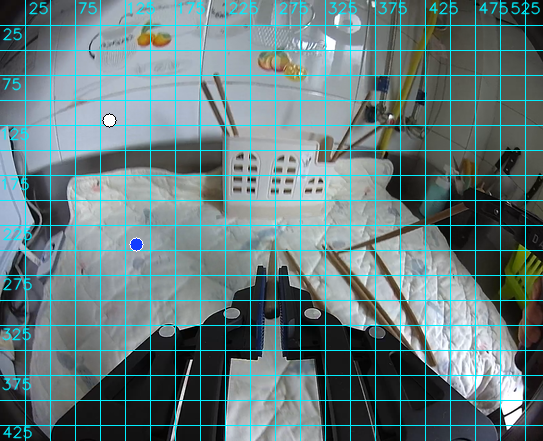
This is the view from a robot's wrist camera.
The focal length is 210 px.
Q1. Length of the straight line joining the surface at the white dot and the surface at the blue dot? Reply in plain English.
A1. The real-world distance between the surface at the white dot and the surface at the blue dot is approximately 244 millimeters.

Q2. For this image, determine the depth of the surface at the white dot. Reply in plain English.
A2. As far as I can tell, the surface at the white dot is 267 millimeters from the camera.

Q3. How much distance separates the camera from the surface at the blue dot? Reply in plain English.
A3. The estimated depth of the surface at the blue dot from the camera is 269 millimeters.

